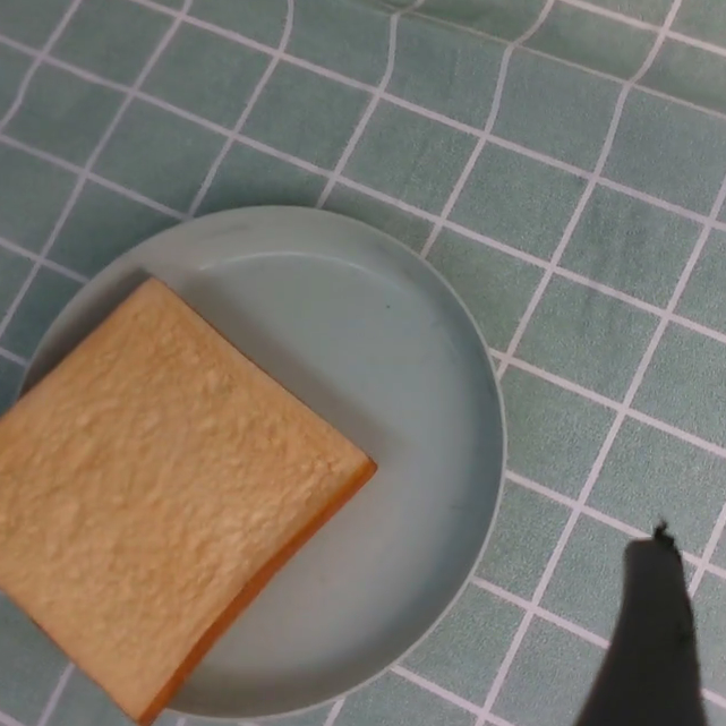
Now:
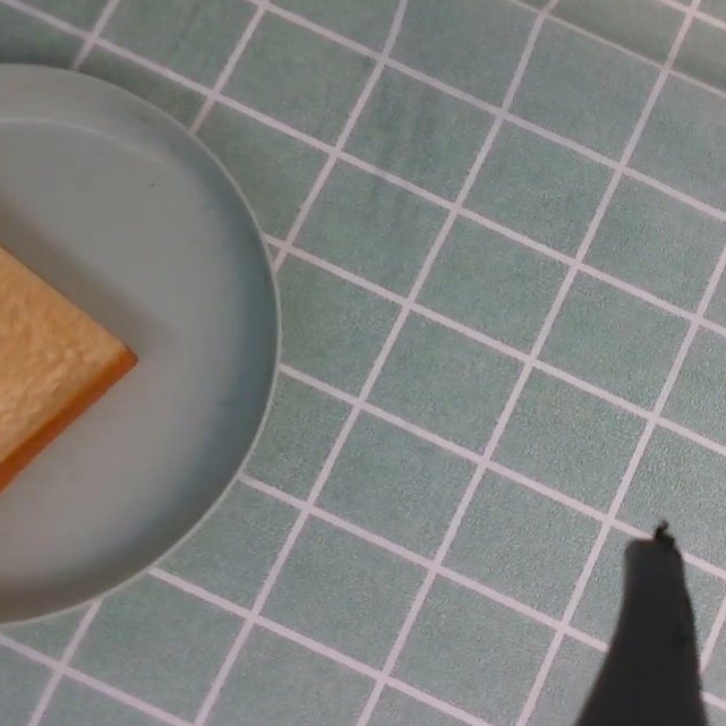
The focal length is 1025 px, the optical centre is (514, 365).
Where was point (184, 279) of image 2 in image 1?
[415, 391]
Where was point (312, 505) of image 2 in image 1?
[536, 606]
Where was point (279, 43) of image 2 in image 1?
[499, 170]
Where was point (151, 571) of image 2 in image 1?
[392, 668]
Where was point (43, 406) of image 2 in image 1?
[298, 514]
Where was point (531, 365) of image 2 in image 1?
out of view
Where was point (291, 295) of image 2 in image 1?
[513, 403]
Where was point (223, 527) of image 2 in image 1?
[455, 627]
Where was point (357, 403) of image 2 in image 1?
[576, 506]
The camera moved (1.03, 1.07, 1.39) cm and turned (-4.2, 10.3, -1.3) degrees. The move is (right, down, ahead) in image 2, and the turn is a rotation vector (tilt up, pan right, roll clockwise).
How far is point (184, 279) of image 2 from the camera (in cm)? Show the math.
Same point in image 1: (415, 391)
Lens distortion: small
Without the rotation = (415, 391) rotated by (4.2, -10.3, 1.3) degrees = (224, 311)
Shift in x = 224 − 184 = 40 px
Pixels from centre = 224 − 514 = -290 px
Depth = (focal length × move right − pixels from centre × move ahead) / shift = (1025 × 1.03 − (-290) × 1.39) / 40 = (1055.75 − (-403.1)) / 40 = 1458.85 / 40 = 36.5 cm
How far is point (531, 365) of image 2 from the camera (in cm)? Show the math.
Same point in image 1: out of view, so can't triangulate
Depth by eye ≈ 36.7 cm
